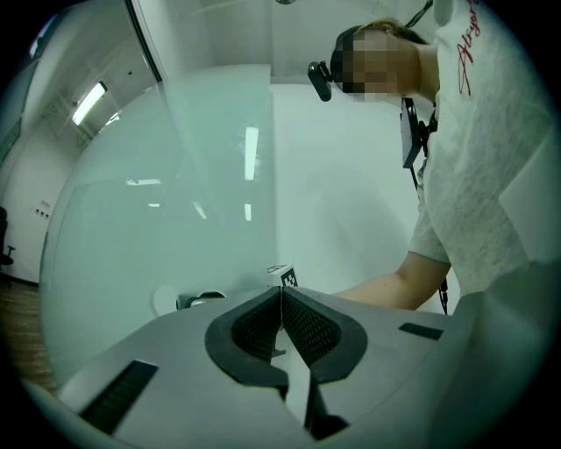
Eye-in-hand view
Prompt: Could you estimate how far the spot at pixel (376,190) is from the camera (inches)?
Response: 17.4

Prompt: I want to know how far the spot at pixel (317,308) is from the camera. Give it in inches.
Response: 2.7

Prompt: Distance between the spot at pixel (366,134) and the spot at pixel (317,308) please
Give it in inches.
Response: 30.5

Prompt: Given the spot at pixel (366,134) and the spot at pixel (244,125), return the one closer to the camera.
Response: spot at pixel (366,134)

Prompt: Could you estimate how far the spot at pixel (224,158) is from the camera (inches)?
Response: 20.5

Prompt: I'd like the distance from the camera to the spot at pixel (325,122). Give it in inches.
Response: 23.0

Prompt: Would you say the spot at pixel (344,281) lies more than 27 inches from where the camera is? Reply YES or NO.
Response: NO

